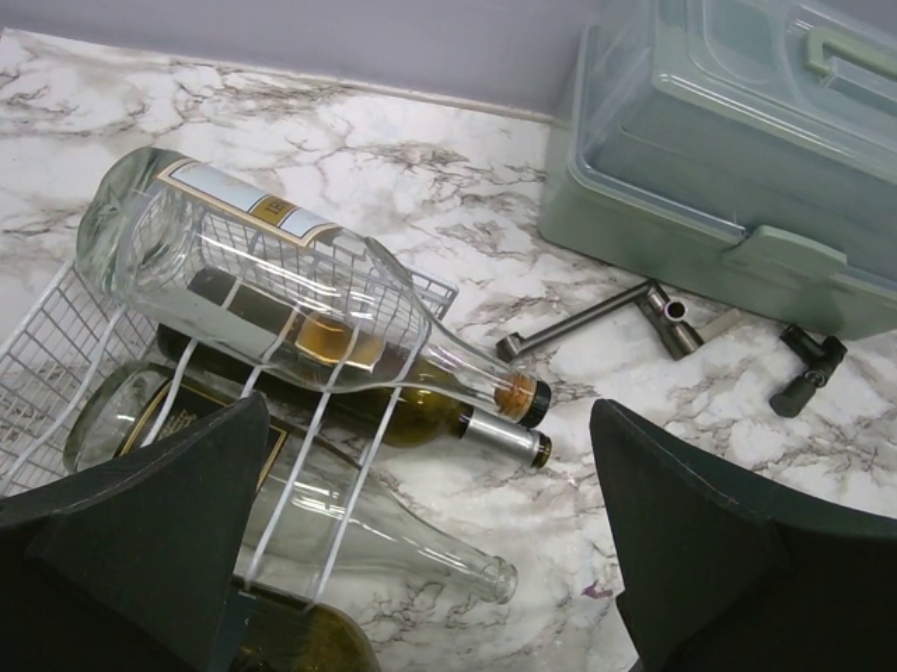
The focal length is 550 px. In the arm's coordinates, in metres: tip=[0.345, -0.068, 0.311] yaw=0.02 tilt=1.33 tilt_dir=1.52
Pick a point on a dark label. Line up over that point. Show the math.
Dark label: at (194, 405)
Spot straight below the gripper: (352, 514)
Error right in the image ≈ -0.097 m
Error up in the image ≈ 0.059 m
Image right, in the arm's axes = (cos(yaw), sin(yaw)) = (cos(0.02), sin(0.02)) = (1.000, 0.020)
Image up, in the arm's axes = (-sin(yaw), cos(yaw)) = (-0.020, 1.000)
Move = error right · image right + error up · image up = -0.097 · (1.000, 0.020) + 0.059 · (-0.020, 1.000) = (-0.098, 0.057) m
Goal = tip + move = (0.345, -0.068) + (-0.098, 0.057) = (0.247, -0.011) m
Length of the move = √((-0.098)² + 0.057²) = 0.113 m
Lined up already (within 0.02 m)? 0.113 ≥ 0.02, so no
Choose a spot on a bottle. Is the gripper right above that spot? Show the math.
Bottle: at (166, 217)
Spot straight below the gripper: (352, 514)
Error right in the image ≈ -0.111 m
Error up in the image ≈ 0.126 m
Image right, in the arm's axes = (cos(yaw), sin(yaw)) = (cos(0.02), sin(0.02)) = (1.000, 0.020)
Image up, in the arm's axes = (-sin(yaw), cos(yaw)) = (-0.020, 1.000)
Move = error right · image right + error up · image up = -0.111 · (1.000, 0.020) + 0.126 · (-0.020, 1.000) = (-0.114, 0.124) m
Goal = tip + move = (0.345, -0.068) + (-0.114, 0.124) = (0.231, 0.056) m
Length of the move = √((-0.114)² + 0.124²) = 0.168 m
Lined up (within 0.02 m)? 0.168 ≥ 0.02, so no
